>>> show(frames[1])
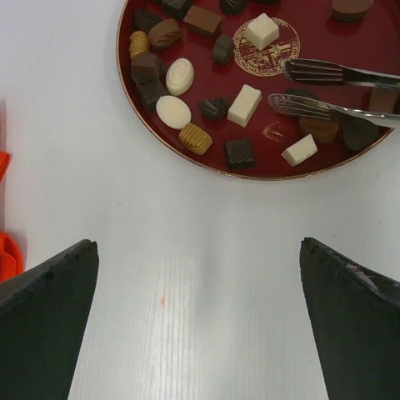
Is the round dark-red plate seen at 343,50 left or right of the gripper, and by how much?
Estimate: 14.7 cm to the right.
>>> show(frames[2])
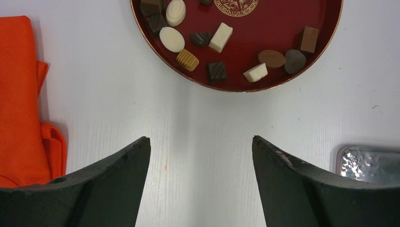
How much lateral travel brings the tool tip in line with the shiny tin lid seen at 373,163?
26.1 cm to the right to line up with the shiny tin lid seen at 373,163.
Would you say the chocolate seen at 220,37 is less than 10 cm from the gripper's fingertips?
No.
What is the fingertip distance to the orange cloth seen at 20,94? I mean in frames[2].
It measures 26.4 cm.
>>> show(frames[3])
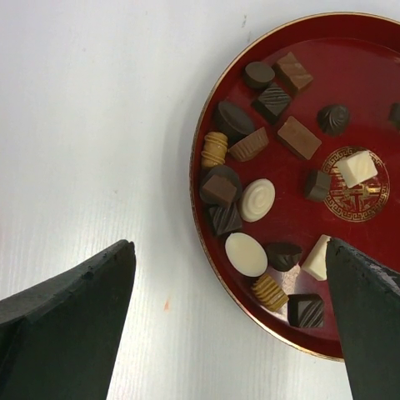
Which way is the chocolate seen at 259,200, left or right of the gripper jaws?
Going by the photo, right.
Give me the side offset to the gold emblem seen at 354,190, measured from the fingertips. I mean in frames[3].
It's 11.2 cm to the right.
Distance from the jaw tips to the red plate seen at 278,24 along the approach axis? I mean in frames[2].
I'd say 21.6 cm.
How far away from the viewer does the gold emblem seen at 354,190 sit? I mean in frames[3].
That's 32.7 cm.
